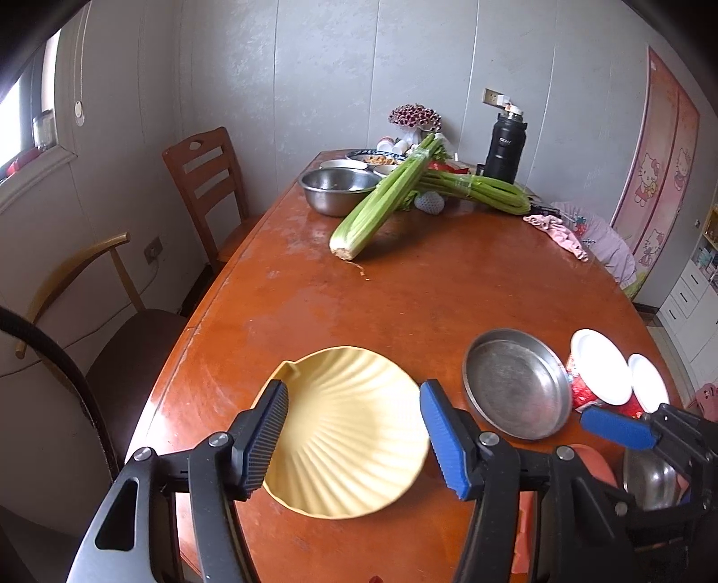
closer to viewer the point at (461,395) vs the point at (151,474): The point at (151,474)
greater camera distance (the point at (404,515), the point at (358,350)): The point at (358,350)
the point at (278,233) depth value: 46.2 centimeters
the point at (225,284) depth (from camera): 36.0 centimeters
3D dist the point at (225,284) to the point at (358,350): 22.7 centimeters
